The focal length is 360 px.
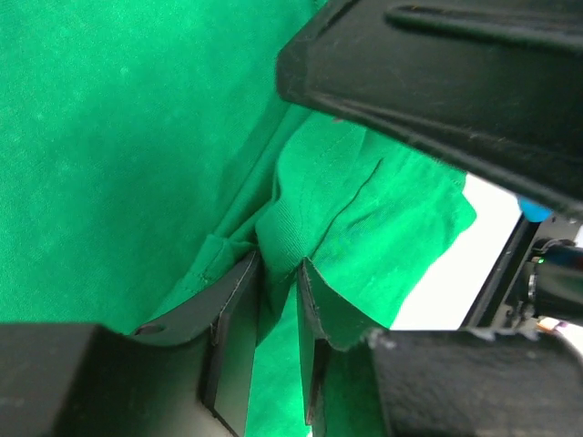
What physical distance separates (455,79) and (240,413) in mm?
101

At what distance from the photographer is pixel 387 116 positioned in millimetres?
85

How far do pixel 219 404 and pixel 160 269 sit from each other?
0.258 feet

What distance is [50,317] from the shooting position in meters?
0.121

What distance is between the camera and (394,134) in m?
0.085

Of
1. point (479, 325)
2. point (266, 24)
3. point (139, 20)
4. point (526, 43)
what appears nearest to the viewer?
point (526, 43)

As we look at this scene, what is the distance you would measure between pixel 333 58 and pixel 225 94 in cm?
7.0

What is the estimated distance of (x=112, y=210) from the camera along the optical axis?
0.128 m

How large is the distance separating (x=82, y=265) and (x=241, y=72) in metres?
0.097

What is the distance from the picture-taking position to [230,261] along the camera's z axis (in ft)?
0.483

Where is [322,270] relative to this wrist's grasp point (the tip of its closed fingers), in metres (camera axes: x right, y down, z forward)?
(0.021, 0.006, 0.025)

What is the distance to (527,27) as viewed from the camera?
0.062m

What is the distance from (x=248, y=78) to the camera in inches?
5.92

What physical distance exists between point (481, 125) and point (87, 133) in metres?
0.119

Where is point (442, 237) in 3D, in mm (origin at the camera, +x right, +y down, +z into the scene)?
(93, 9, 216)

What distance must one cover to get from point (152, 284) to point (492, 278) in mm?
255

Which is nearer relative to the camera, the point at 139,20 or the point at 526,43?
the point at 526,43

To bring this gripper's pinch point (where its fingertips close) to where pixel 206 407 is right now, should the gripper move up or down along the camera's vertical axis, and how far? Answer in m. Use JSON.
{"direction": "down", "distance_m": 0.017}

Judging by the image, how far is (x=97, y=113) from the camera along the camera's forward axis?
0.122 metres

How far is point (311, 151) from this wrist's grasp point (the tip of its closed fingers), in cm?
5.4

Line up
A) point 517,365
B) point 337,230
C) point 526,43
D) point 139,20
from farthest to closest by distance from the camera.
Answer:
point 337,230
point 139,20
point 526,43
point 517,365

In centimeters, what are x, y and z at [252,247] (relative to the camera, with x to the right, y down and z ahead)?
(-1.5, 1.0, 15.1)

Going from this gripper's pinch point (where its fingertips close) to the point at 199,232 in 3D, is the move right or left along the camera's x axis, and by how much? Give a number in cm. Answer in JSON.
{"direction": "left", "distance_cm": 3.2}

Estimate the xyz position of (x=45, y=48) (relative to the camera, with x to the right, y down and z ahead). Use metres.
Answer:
(-0.078, -0.055, 0.112)

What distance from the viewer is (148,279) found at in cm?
13.7

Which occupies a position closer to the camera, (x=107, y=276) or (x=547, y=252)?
(x=107, y=276)

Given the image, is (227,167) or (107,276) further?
(227,167)
